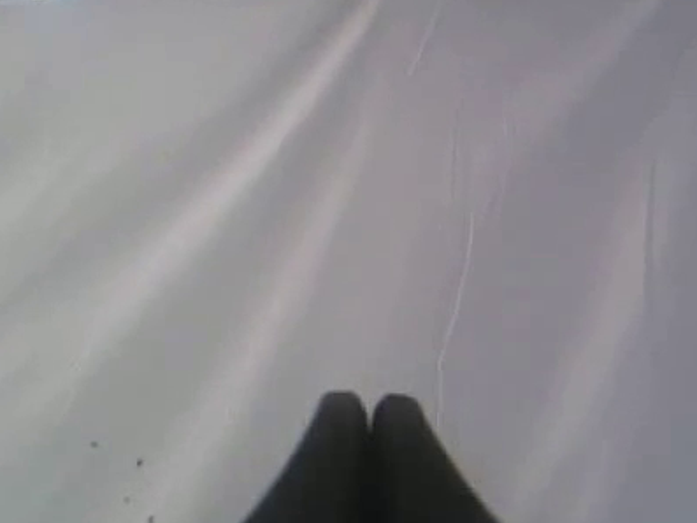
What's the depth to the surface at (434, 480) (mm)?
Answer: The camera is 92 mm from the surface at (434, 480).
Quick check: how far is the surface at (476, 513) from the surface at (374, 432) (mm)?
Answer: Somewhere around 22 mm.
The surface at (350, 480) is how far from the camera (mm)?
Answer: It's 93 mm away.
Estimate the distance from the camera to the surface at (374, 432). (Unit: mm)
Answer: Looks like 106 mm.
